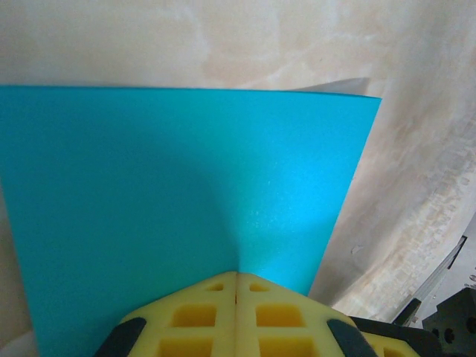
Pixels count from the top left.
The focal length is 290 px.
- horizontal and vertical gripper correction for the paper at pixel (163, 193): Left 2 cm and up 4 cm
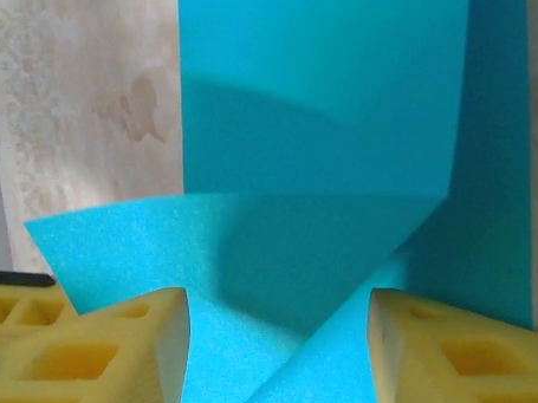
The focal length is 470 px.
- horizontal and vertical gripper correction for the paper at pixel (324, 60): Right 1 cm and up 4 cm
